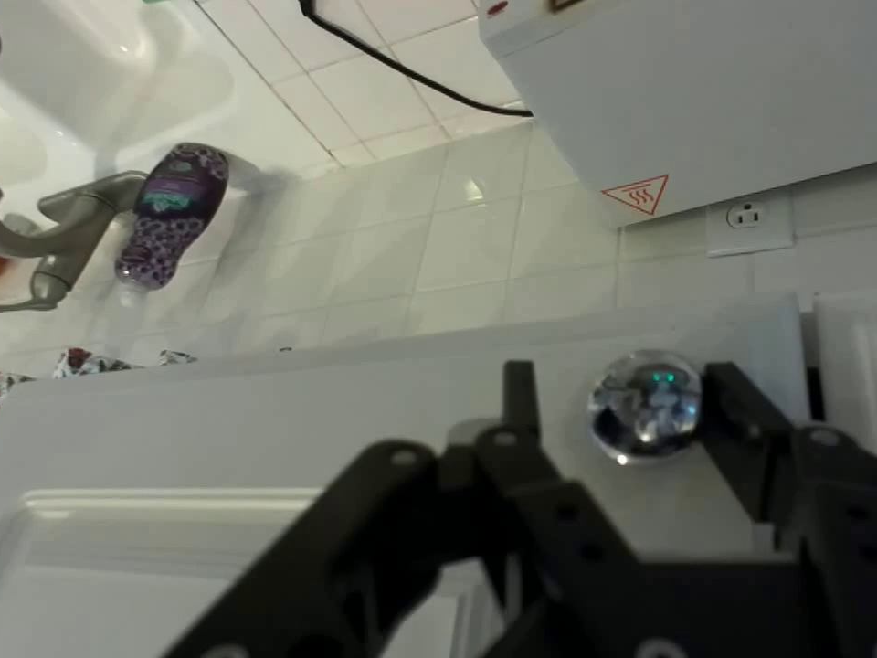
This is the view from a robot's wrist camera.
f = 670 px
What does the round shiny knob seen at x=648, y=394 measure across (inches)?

1.1 inches

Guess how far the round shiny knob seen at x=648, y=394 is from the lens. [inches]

6.9 inches

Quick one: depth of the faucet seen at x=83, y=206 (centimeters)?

101.9 centimeters

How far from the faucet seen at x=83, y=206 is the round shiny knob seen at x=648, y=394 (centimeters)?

110.0 centimeters

